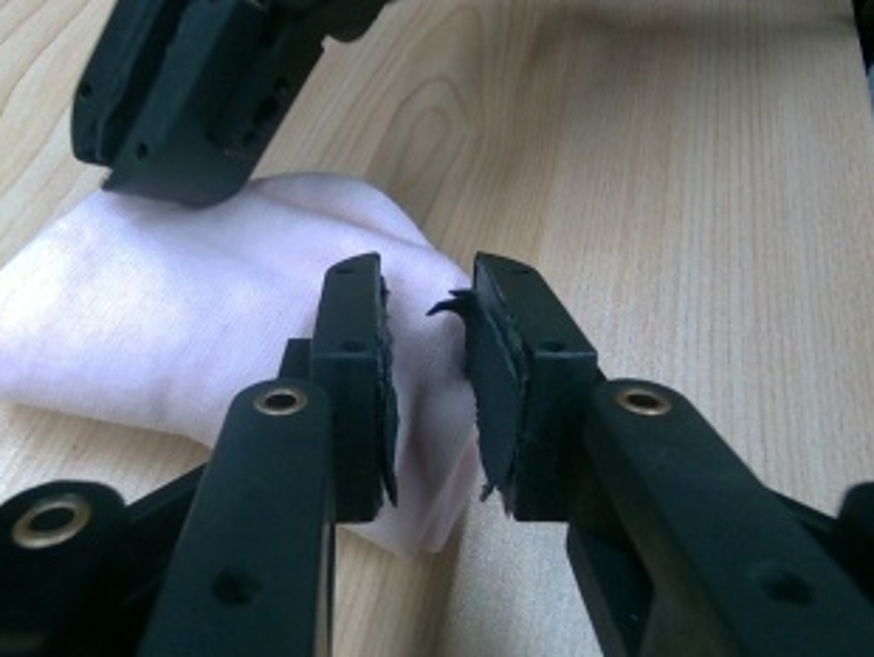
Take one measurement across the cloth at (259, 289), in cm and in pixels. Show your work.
Actual size: about 5.3 cm
Edges: (202, 442), (303, 172)
Size in the image = sqrt((303 - 202)^2 + (442 - 172)^2) = 288 px
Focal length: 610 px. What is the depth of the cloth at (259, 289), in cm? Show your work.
Depth = focal length * actual size / size in the image = 610 * 5.3 / 288 = 11.2 cm
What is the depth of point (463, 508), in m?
0.110
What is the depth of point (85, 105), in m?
0.104
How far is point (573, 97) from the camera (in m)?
0.170
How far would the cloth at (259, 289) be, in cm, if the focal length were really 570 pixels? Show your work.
Depth = focal length * actual size / size in the image = 570 * 5.3 / 288 = 10.5 cm
